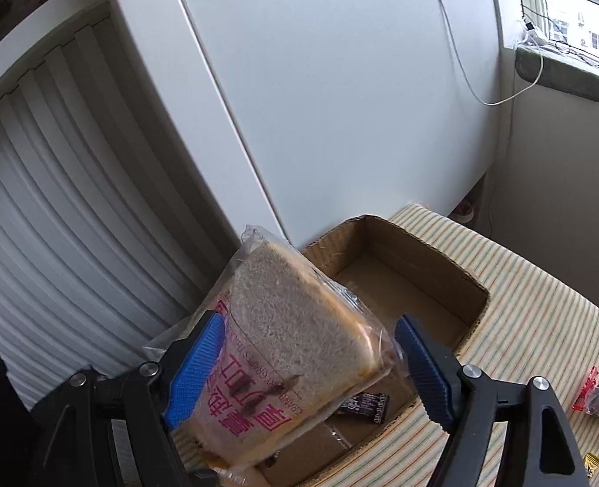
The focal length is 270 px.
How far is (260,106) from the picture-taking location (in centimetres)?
17.9

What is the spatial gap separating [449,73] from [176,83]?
1.188 ft

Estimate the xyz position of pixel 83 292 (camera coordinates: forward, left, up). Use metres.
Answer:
(0.271, 0.292, -0.066)

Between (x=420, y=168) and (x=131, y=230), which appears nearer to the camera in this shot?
(x=131, y=230)

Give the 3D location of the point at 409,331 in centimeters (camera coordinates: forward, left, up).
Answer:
(9.4, -4.3, -3.4)

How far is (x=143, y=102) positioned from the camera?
219mm

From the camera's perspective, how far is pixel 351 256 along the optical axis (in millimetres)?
300

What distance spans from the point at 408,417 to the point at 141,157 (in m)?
0.369

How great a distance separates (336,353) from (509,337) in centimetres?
21.4

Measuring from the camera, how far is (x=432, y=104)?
0.296m

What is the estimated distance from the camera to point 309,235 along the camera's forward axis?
274 millimetres

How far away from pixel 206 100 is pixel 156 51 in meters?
0.050

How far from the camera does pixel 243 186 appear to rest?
199mm

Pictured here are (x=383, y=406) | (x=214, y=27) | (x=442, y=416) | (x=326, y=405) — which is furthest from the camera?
(x=383, y=406)

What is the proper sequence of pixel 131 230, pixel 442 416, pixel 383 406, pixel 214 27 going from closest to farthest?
1. pixel 442 416
2. pixel 214 27
3. pixel 383 406
4. pixel 131 230

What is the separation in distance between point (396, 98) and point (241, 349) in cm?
28.9

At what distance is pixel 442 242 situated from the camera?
29.2cm

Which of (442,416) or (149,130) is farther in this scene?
(149,130)

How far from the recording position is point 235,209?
203 mm

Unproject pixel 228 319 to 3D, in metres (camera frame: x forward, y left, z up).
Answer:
(0.116, 0.033, -0.035)

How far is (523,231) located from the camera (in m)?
0.570

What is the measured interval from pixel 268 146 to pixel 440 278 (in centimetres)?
19.1

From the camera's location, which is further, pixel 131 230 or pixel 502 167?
pixel 502 167
